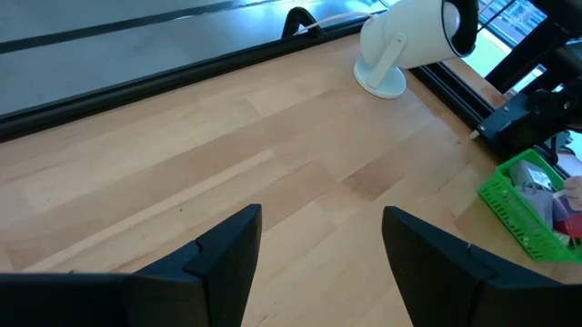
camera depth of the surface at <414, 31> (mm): 419
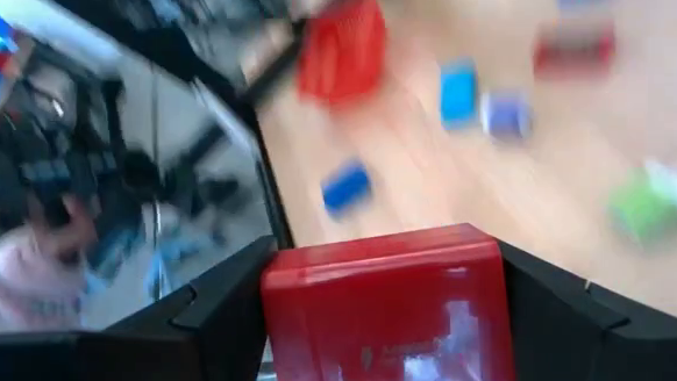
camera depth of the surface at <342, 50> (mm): 510
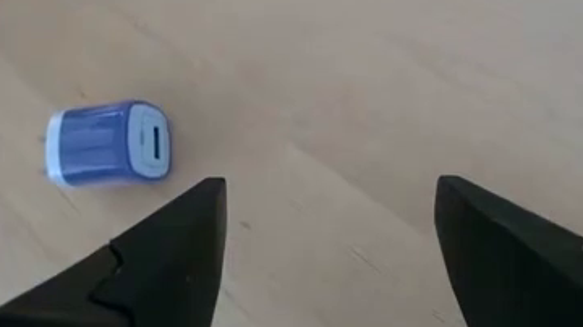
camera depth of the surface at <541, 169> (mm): 161
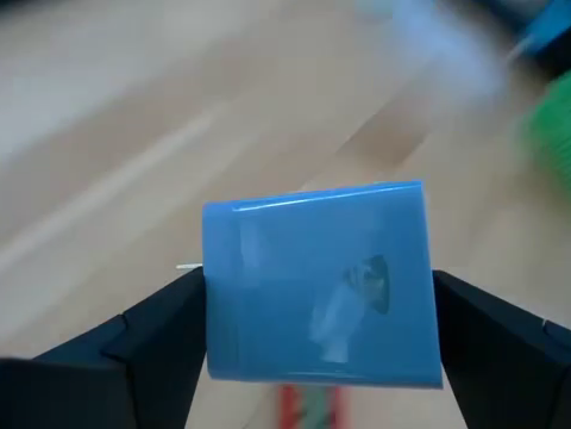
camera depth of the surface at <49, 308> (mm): 208
